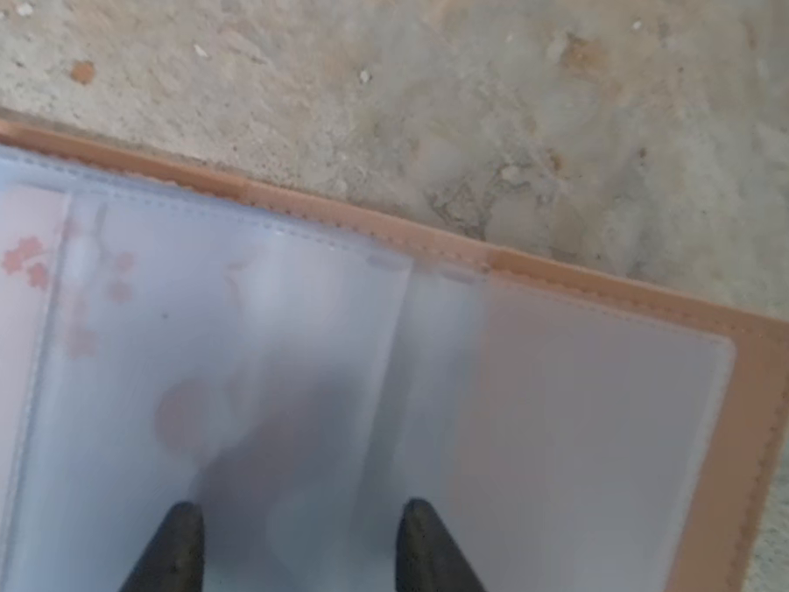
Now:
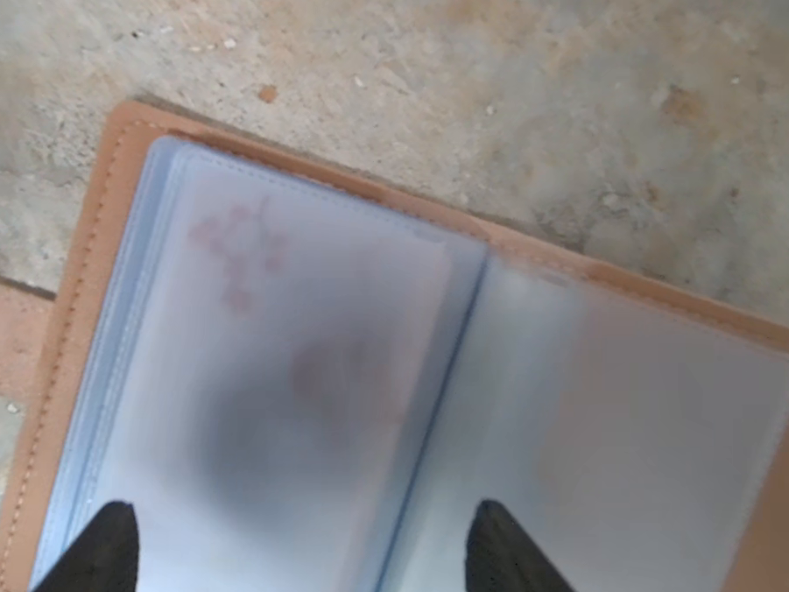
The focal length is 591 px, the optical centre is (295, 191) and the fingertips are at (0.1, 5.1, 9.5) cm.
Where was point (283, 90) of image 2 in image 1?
[102, 67]
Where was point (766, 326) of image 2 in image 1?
[685, 302]
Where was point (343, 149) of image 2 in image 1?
[188, 136]
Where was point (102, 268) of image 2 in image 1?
out of view
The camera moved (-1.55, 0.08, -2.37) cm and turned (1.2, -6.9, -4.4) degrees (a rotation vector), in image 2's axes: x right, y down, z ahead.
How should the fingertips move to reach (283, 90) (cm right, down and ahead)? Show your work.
In image 1: (102, 67)
Lens distortion: small
Corrected for the turn = (102, 67) rotated by (-1.2, 6.9, 4.4) degrees = (188, 72)
Shift in x = 188 − 283 = -95 px
Pixels from centre = 188 − 295 = -107 px
Depth = (focal length × move right − pixels from centre × move ahead) / shift = (591 × (-1.55) − (-107) × (-2.37)) / (-95) = (-916.05 − 253.59) / (-95) = -1169.64 / (-95) = 12.3 cm
Right of the camera = (x − centre x) × depth / focal length = (283 − 295) × 12.3 / 591 = -0.2 cm
Down from the camera = (y − centre y) × depth / focal length = (90 − 191) × 12.3 / 591 = -2.1 cm
From the fingertips = (right, down, depth) − fingertips = (-0.2, -2.1, 12.3) − (0.1, 5.1, 9.5) = (-0.3, -7.2, 2.8) cm
Between the fingers? no
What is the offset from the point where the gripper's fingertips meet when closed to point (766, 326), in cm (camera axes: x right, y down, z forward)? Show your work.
In image 1: (685, 302)
Lens distortion: small, but non-square pixels can throw off triangulation
Depth ≈ 13.0 cm
Right of the camera ≈ 10.4 cm
Down from the camera ≈ 2.7 cm
From the fingertips = (right, down, depth) − fingertips = (10.4, 2.7, 13.0) − (0.1, 5.1, 9.5) = (10.3, -2.4, 3.5) cm
Between the fingers? no
